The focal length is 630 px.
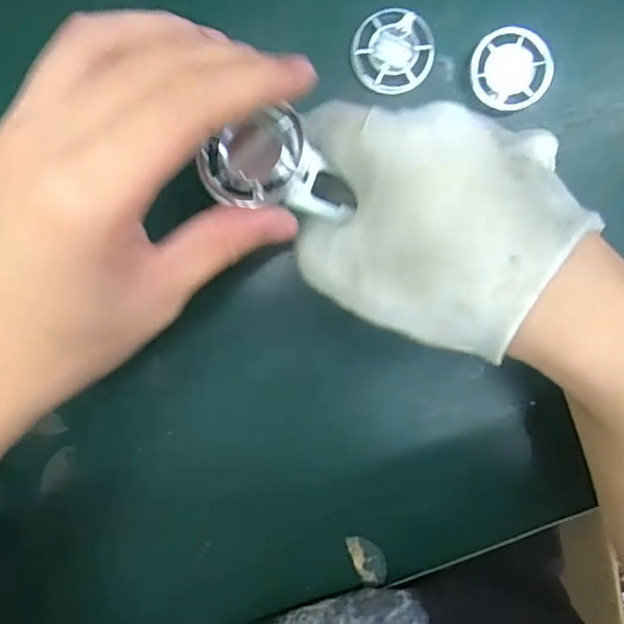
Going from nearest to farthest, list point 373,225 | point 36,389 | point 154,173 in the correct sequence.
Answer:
point 154,173 → point 36,389 → point 373,225

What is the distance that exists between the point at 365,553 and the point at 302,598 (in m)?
0.044

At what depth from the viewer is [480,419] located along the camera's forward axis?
323 millimetres

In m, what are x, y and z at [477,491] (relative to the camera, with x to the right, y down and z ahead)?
(0.087, 0.094, 0.330)

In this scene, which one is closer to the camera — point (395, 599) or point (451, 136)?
point (451, 136)

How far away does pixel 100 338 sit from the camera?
0.647ft

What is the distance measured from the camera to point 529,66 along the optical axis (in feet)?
1.018

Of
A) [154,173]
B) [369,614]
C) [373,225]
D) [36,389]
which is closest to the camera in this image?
[154,173]

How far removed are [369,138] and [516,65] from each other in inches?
5.31

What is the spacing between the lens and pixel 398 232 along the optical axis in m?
0.217

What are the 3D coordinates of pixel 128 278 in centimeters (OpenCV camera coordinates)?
(-5.6, -1.0, 19.4)

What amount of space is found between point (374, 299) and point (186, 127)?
0.089 m

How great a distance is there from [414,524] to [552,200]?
196 millimetres

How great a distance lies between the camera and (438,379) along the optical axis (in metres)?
0.336

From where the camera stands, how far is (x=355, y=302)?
0.760ft

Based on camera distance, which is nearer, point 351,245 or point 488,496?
point 351,245

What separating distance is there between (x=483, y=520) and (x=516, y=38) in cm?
24.6

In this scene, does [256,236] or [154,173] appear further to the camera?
[256,236]

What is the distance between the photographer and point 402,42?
1.018 feet

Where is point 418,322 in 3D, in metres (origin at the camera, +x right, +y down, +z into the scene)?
(0.037, 0.004, 0.223)

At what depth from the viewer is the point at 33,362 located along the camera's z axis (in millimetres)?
195

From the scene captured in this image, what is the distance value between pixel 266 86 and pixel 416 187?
61mm

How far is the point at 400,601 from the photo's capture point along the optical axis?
321 millimetres
